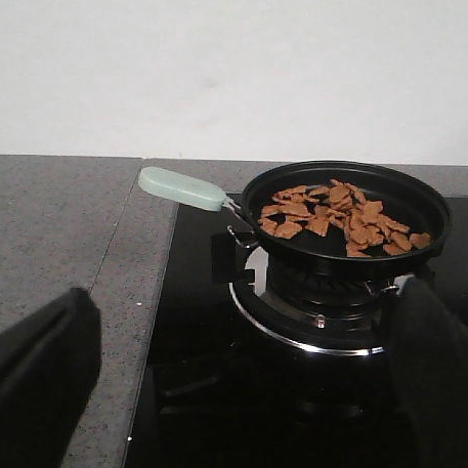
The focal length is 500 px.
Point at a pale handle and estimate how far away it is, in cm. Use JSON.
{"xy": [161, 182], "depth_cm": 36.2}
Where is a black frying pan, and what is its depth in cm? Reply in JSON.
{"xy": [412, 203], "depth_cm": 44.4}
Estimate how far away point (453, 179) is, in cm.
66.5
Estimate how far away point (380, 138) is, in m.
0.678
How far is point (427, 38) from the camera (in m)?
0.609
